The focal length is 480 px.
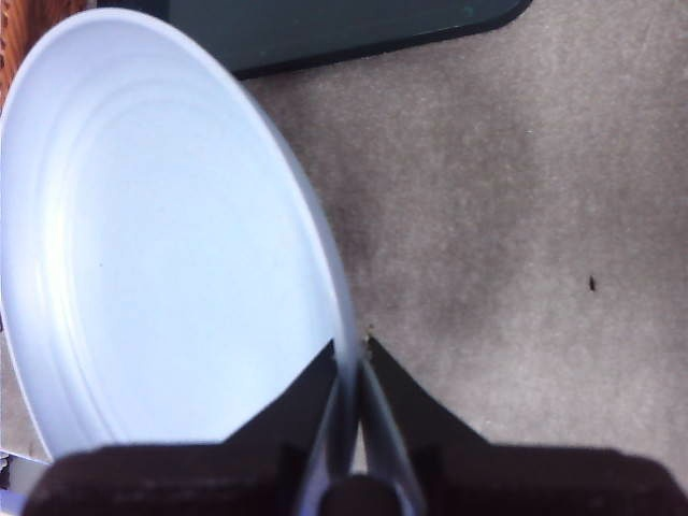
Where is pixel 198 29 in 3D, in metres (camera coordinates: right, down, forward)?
(-0.092, -0.135, 0.290)

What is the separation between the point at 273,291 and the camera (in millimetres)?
160

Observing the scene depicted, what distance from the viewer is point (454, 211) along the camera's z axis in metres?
0.22

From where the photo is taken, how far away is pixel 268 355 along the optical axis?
16.6cm

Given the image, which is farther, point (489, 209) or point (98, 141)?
point (489, 209)

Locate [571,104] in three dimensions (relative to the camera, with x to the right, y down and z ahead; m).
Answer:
(0.093, -0.064, 0.206)

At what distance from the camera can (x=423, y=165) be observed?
0.23 metres

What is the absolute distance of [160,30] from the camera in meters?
0.14

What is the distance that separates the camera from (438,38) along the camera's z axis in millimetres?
231

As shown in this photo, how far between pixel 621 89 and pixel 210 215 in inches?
6.74

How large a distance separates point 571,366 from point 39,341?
235 mm

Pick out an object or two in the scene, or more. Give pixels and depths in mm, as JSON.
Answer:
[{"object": "blue plate", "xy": [162, 247], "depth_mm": 189}]

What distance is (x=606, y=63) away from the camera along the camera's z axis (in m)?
0.20

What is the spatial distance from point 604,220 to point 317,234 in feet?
0.46

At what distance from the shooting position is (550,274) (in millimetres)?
205

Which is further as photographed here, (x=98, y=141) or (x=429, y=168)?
(x=429, y=168)

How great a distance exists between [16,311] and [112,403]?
62 millimetres

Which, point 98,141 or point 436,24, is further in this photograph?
point 436,24
